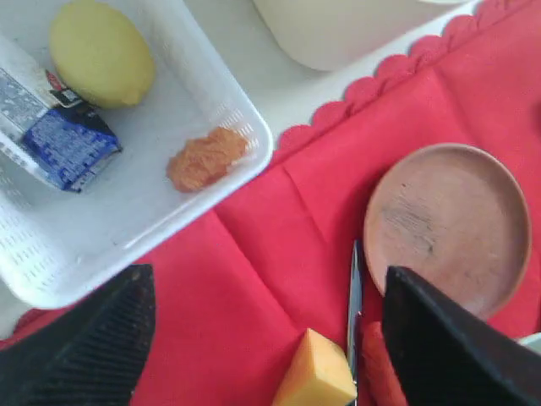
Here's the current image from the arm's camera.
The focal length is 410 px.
Compute the depth of the spot at (x=365, y=245) in camera coordinates. Report lengths in cm. Digits only. 31.3
Could you work out the distance between the spot at (x=365, y=245) and the spot at (x=35, y=277)? Report lengths in cm. Digits only. 21.6
What is the distance between the camera and the spot at (x=84, y=193)? Report lengths in cm. Digits only. 28.2
the spot at (x=404, y=113) or the spot at (x=35, y=277) nearer to camera spot at (x=35, y=277)
In this image, is the spot at (x=403, y=126) over 60cm away from the camera? True or false? false
At what distance from the camera does the spot at (x=414, y=194) appear? Report lengths in cm. Digits only. 33.4
What's the distance from my viewpoint to the spot at (x=433, y=39)? Report lengths in cm. Digits only. 35.1
How much distance lies between the spot at (x=404, y=113) and the spot at (x=433, y=39), point to point? Report lengths in cm. Digits only. 7.1
